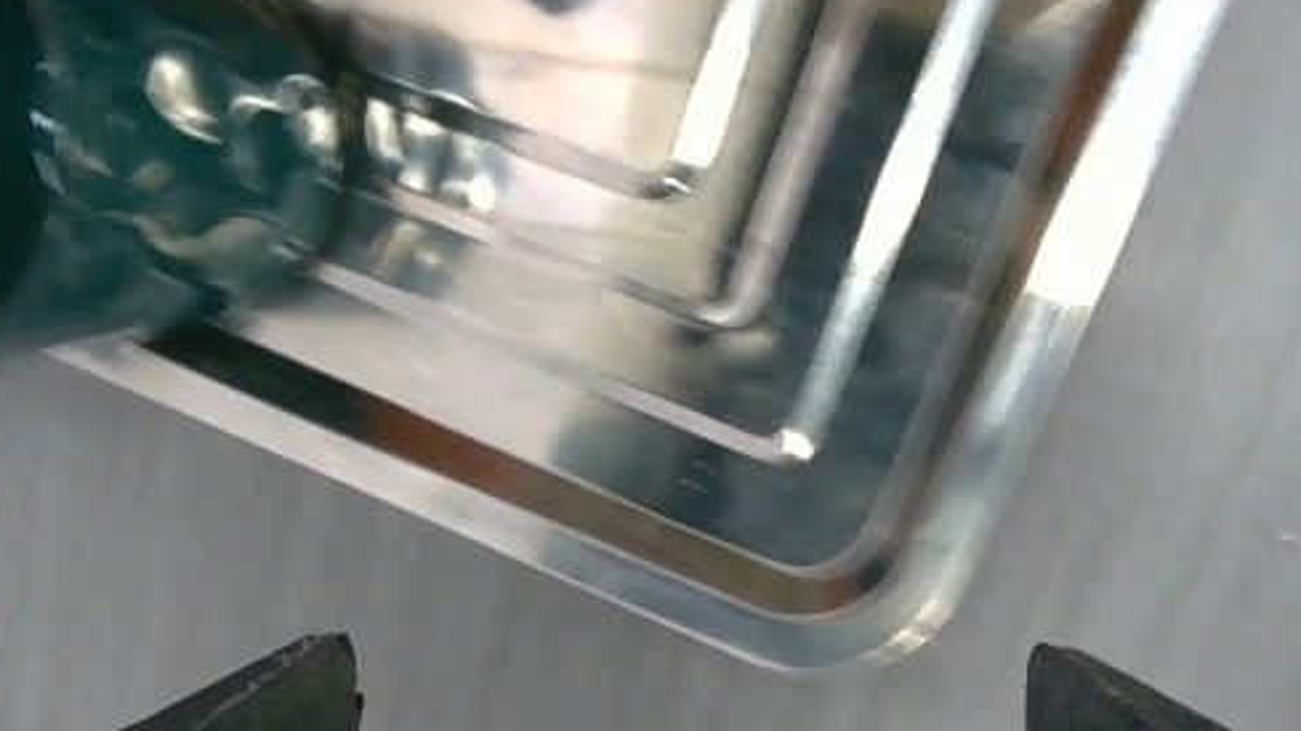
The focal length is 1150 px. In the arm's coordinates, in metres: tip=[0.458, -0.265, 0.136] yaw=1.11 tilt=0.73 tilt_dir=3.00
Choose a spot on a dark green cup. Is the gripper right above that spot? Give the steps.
Dark green cup: at (14, 118)
Going straight down, the gripper lands at: (830, 515)
Error right in the picture ≈ -0.174 m
Error up in the picture ≈ 0.085 m
Picture right, in the arm's axes = (cos(yaw), sin(yaw)) = (cos(1.11), sin(1.11)) = (0.445, 0.896)
Picture up, in the arm's axes = (-sin(yaw), cos(yaw)) = (-0.896, 0.445)
Move = error right × picture right + error up × picture up = -0.174 × (0.445, 0.896) + 0.085 × (-0.896, 0.445) = (-0.154, -0.118) m
Goal = tip + move = (0.458, -0.265) + (-0.154, -0.118) = (0.304, -0.383) m
Distance to move = √((-0.154)² + (-0.118)²) = 0.194 m
Lined up (within 0.02 m)? 0.194 ≥ 0.02, so no
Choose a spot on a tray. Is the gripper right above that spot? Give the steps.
Tray: at (671, 344)
Going straight down, the gripper lands at: (830, 515)
Error right in the picture ≈ -0.036 m
Error up in the picture ≈ 0.037 m
Picture right, in the arm's axes = (cos(yaw), sin(yaw)) = (cos(1.11), sin(1.11)) = (0.445, 0.896)
Picture up, in the arm's axes = (-sin(yaw), cos(yaw)) = (-0.896, 0.445)
Move = error right × picture right + error up × picture up = -0.036 × (0.445, 0.896) + 0.037 × (-0.896, 0.445) = (-0.049, -0.016) m
Goal = tip + move = (0.458, -0.265) + (-0.049, -0.016) = (0.409, -0.281) m
Distance to move = √((-0.049)² + (-0.016)²) = 0.052 m
Lined up (within 0.02 m)? 0.052 ≥ 0.02, so no
